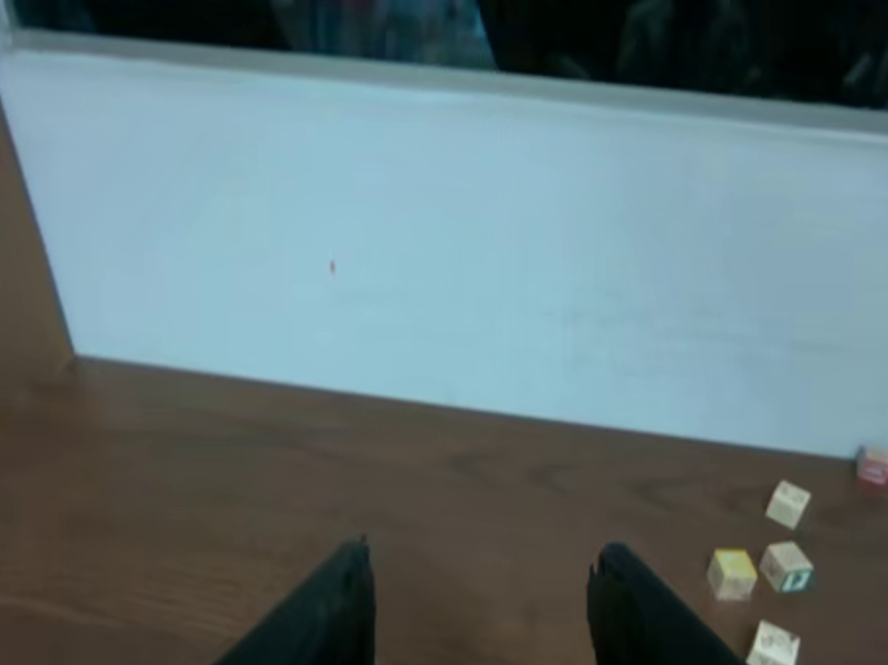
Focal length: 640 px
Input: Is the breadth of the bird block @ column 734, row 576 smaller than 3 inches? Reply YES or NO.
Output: YES
